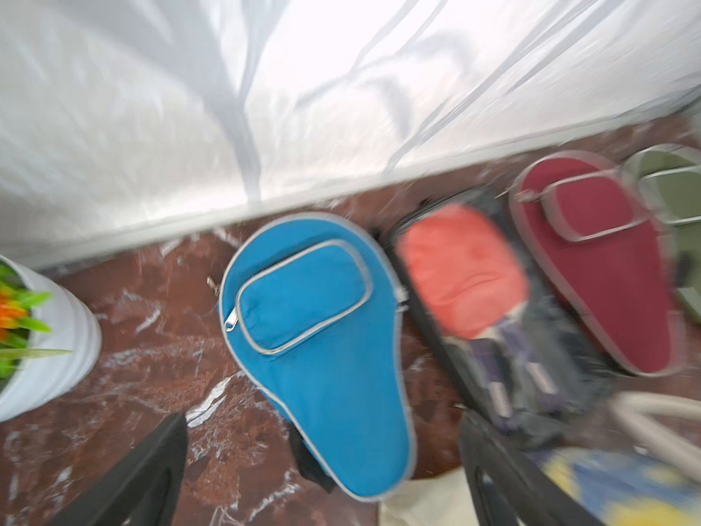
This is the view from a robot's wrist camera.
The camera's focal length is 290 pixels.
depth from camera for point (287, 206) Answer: 15.4 in
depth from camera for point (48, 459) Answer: 10.2 in
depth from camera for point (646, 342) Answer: 15.3 in
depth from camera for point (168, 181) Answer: 12.0 in
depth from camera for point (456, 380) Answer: 13.9 in
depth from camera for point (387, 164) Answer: 17.4 in
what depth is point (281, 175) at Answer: 14.7 in
